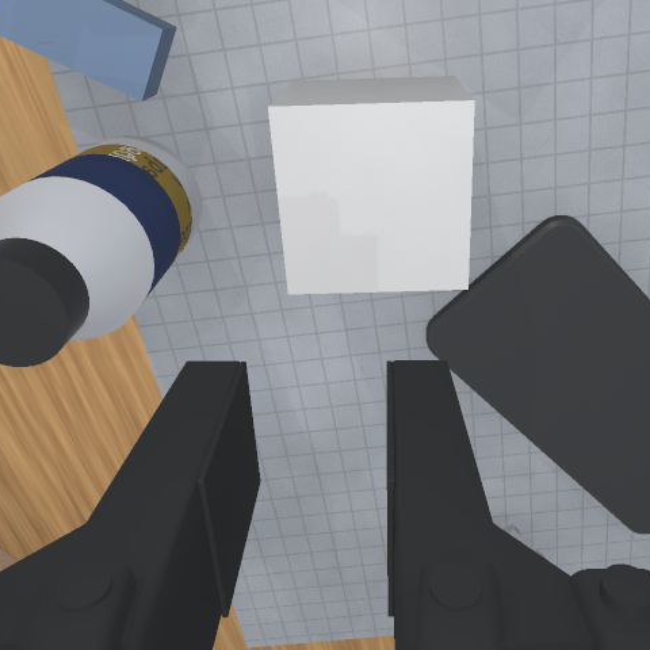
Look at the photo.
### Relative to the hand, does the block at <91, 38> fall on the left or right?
left

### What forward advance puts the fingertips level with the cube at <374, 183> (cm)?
about 10.0 cm

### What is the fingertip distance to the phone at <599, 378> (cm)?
about 19.7 cm

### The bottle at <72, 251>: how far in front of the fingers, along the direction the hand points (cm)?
about 7.4 cm

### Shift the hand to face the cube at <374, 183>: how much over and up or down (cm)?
0.7 cm to the right and 0.9 cm up

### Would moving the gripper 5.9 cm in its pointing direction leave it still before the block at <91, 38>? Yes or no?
yes

